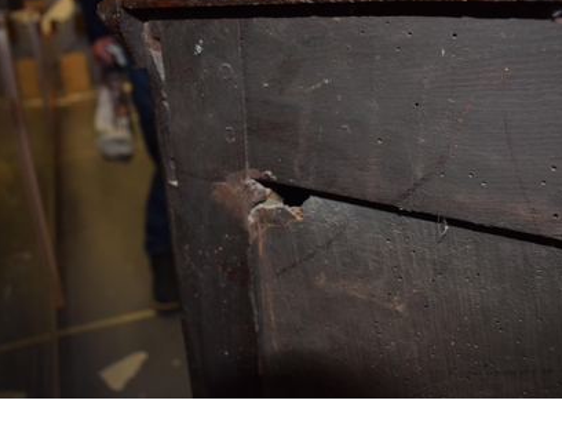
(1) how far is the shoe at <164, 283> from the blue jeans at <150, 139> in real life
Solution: 46 centimeters.
